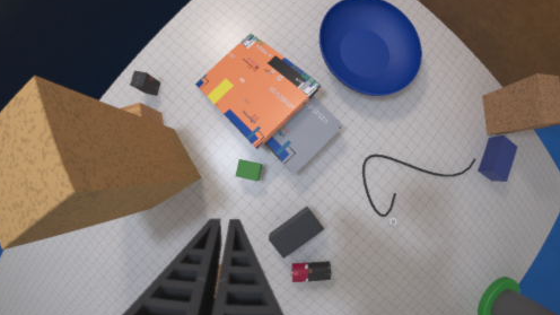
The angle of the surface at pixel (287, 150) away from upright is 90°.
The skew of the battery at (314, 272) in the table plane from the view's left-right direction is 3°.
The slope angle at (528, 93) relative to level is 90°.
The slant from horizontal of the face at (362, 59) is 0°.
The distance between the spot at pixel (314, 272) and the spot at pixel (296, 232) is 0.063 m.
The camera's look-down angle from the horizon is 88°.
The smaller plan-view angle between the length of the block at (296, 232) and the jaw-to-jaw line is 38°.
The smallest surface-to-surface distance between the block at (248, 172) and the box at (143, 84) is 0.154 m.
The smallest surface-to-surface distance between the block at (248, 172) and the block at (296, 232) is 0.065 m.
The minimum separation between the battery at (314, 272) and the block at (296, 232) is 0.018 m.
